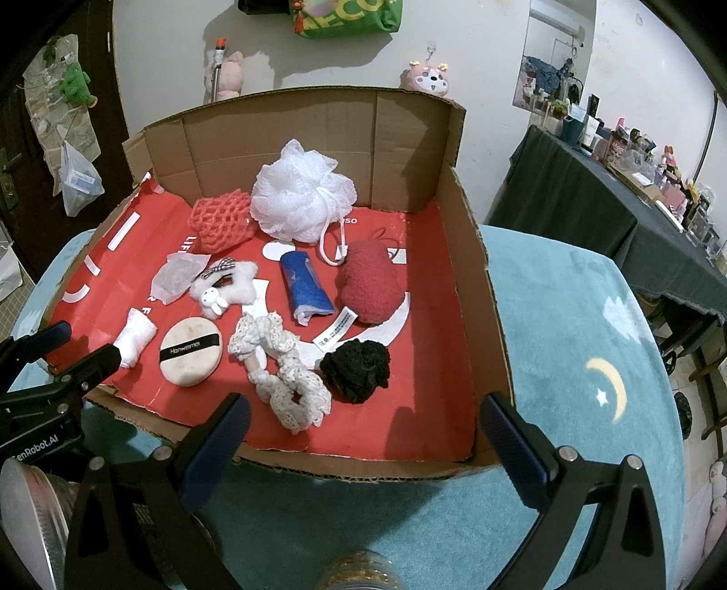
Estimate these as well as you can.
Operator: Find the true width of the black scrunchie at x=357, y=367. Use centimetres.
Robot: About 3.7 centimetres across.
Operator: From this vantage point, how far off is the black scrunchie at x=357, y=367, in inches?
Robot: It's about 5.8 inches away.
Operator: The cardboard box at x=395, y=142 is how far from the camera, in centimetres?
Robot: About 22.9 centimetres.
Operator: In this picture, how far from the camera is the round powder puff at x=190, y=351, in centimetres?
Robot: It's 16.9 centimetres away.
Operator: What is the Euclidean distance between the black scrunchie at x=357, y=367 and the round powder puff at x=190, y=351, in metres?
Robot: Around 0.121 metres, point to point.
